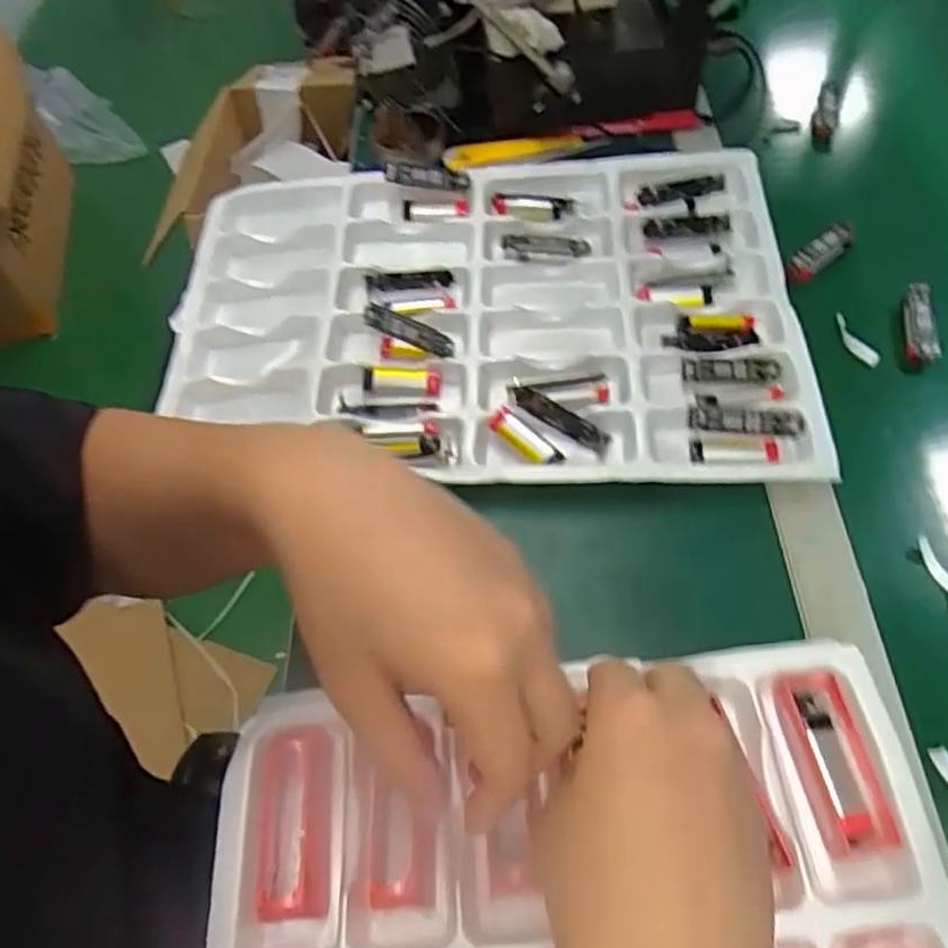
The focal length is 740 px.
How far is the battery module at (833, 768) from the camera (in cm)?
34.2
